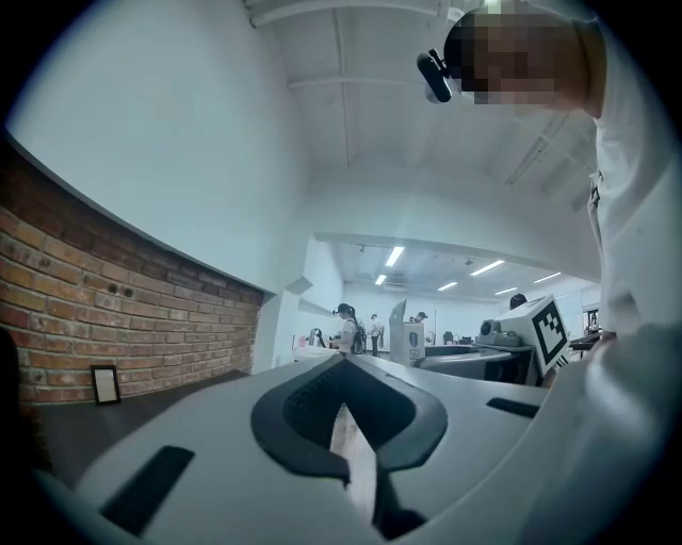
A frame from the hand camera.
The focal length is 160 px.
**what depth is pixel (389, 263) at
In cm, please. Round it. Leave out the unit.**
418

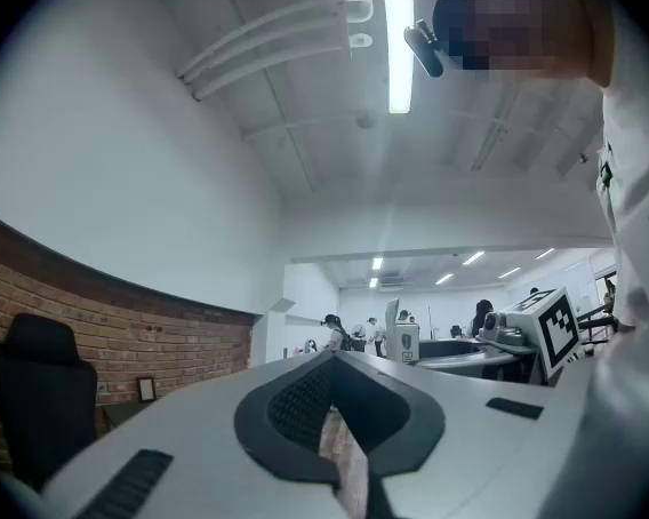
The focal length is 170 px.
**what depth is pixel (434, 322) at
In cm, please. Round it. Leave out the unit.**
503

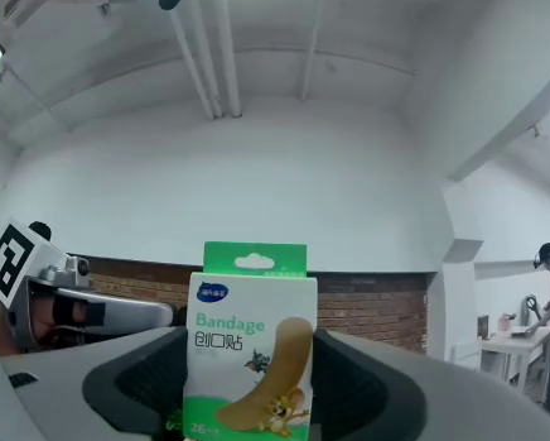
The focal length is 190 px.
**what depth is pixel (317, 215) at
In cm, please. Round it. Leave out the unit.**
134

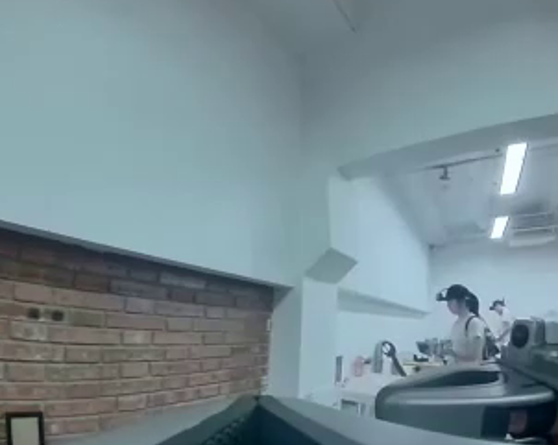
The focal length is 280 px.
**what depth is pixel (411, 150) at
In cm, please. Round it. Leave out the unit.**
146

